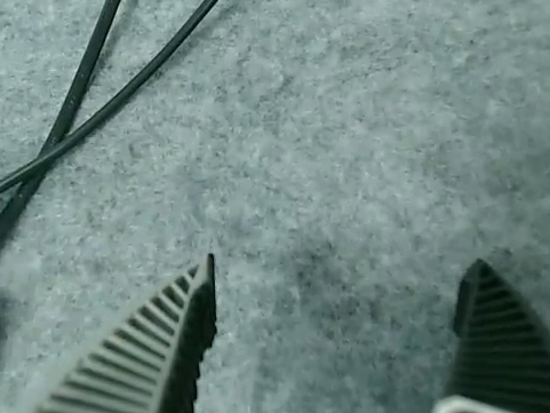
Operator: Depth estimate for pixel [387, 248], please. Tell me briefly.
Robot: Looks like 5.9 inches.
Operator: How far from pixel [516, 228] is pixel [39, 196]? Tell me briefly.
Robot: Approximately 5.8 inches.
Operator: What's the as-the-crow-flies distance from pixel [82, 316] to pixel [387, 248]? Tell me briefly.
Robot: Around 3.6 inches, point to point.
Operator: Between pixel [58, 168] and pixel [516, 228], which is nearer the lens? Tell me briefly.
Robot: Looks like pixel [516, 228].
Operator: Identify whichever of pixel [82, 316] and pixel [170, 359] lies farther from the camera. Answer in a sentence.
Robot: Pixel [82, 316] lies farther out.
